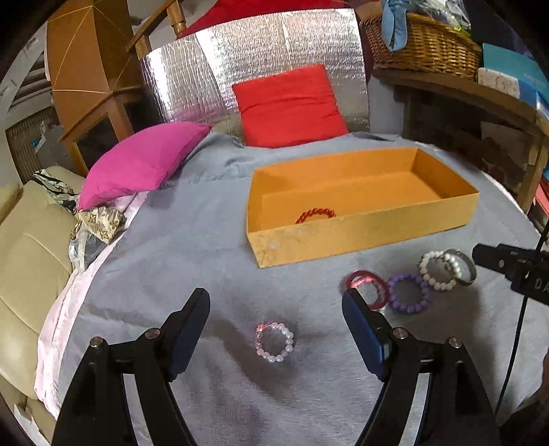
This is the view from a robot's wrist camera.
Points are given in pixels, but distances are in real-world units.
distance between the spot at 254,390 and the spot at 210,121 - 1024 millimeters
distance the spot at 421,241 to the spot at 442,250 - 37 millimeters
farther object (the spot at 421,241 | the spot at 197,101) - The spot at 197,101
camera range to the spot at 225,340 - 219 millimeters
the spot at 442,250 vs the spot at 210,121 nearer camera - The spot at 442,250
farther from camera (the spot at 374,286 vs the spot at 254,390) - The spot at 374,286
